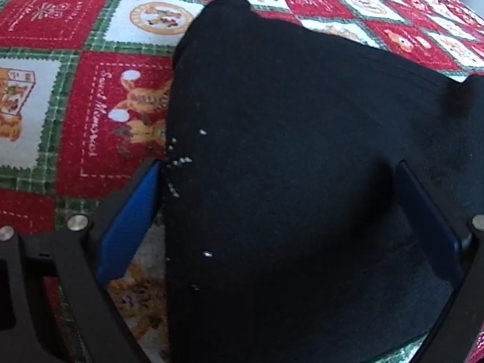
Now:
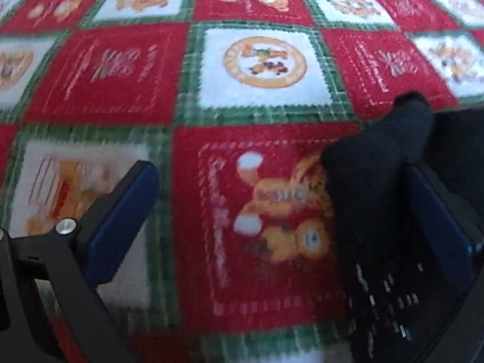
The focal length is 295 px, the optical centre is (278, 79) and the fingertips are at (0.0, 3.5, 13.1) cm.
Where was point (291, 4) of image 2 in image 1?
out of view
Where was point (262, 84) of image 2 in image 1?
[155, 30]
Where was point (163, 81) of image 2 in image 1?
[82, 23]
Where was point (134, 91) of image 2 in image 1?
[60, 28]
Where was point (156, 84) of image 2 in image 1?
[77, 24]
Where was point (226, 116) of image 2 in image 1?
[121, 47]
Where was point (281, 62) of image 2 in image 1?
[174, 19]
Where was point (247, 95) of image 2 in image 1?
[141, 36]
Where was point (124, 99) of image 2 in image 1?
[52, 32]
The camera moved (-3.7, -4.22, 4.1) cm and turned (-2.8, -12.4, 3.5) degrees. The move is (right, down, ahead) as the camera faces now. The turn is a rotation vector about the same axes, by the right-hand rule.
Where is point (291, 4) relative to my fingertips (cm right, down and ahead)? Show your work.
In image 1: out of view, so can't triangulate
Depth ≈ 25.0 cm
Right of the camera ≈ 1.1 cm
Down from the camera ≈ -6.6 cm
Offset = (right, down, depth) - fingertips = (1.1, -6.6, 25.0) - (0.0, 3.5, 13.1) = (1.1, -10.1, 11.9) cm
Between the fingers? no
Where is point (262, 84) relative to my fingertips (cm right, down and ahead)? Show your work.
In image 1: (155, 30)
Lens distortion: small
With the camera's turn undone = (155, 30) rotated by (2.8, 12.4, -3.5) degrees = (221, 24)
Disparity in y = 24 - 84 = -60 px
Pixels from centre = 24 - 79 = -55 px
Depth = (focal length · move down - pixels from centre · move ahead) / disparity = (295 · (-4.22) - (-55) · 4.1) / (-60) = (-1244.9 - (-225.5)) / (-60) = -1019.4 / (-60) = 17.0 cm
Right of the camera = (x - centre x) · depth / focal length = (262 - 278) · 17.0 / 295 = -0.9 cm
Down from the camera = (y - centre y) · depth / focal length = (84 - 79) · 17.0 / 295 = 0.3 cm
Offset = (right, down, depth) - fingertips = (-0.9, 0.3, 17.0) - (0.0, 3.5, 13.1) = (-0.9, -3.2, 3.9) cm
Between the fingers? no
